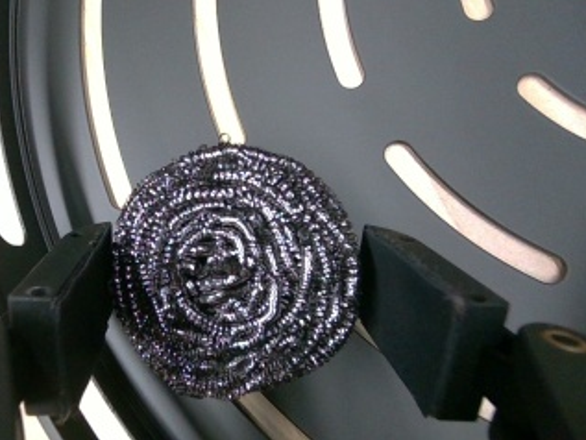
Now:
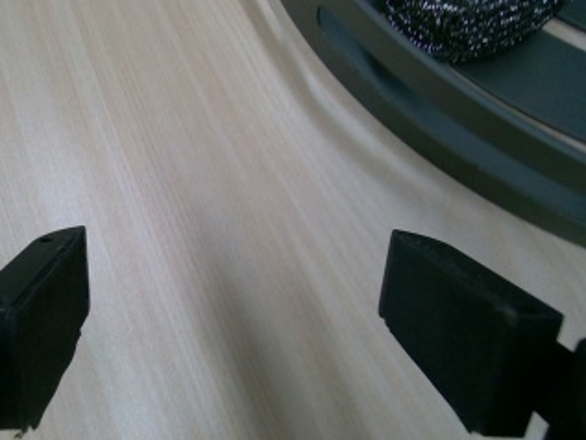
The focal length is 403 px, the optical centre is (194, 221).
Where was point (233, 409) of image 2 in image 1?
out of view
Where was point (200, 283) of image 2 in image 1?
out of view
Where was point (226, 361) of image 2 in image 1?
out of view
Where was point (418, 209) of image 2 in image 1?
out of view
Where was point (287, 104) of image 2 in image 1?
hidden
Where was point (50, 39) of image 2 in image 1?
out of view
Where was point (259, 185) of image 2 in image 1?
out of view
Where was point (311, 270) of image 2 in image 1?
out of view
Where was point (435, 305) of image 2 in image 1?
on the gripper
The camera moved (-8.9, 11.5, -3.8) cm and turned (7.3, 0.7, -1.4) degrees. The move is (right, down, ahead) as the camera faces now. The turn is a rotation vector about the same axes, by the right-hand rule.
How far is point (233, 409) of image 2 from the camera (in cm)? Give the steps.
In image 1: out of view, so can't triangulate
Estimated depth ≈ 14.0 cm
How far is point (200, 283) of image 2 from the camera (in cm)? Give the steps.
In image 1: out of view, so can't triangulate
Estimated depth ≈ 15.1 cm
